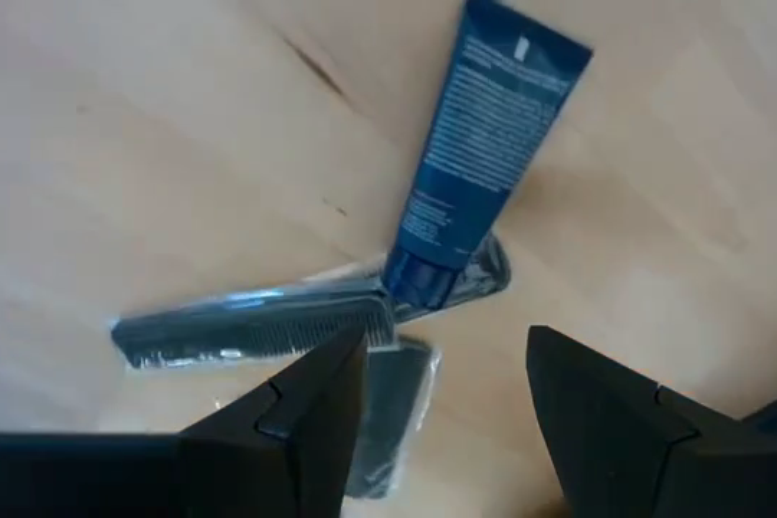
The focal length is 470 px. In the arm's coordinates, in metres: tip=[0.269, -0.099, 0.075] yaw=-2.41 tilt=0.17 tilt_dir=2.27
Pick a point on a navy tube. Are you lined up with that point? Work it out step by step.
Navy tube: pixel (518, 64)
Spot straight below the gripper: (433, 232)
Error right in the image ~ 0.027 m
Error up in the image ~ 0.052 m
Image right, in the arm's axes = (cos(yaw), sin(yaw)) = (cos(-2.41), sin(-2.41)) = (-0.744, -0.668)
Image up, in the arm's axes = (-sin(yaw), cos(yaw)) = (0.668, -0.744)
Move = error right * image right + error up * image up = 0.027 * (-0.744, -0.668) + 0.052 * (0.668, -0.744) = (0.015, -0.057) m
Goal = tip + move = (0.269, -0.099) + (0.015, -0.057) = (0.284, -0.156) m
Length of the move = sqrt(0.015**2 + (-0.057)**2) = 0.059 m
Lined up (within 0.02 m)? 0.059 >= 0.02, so no
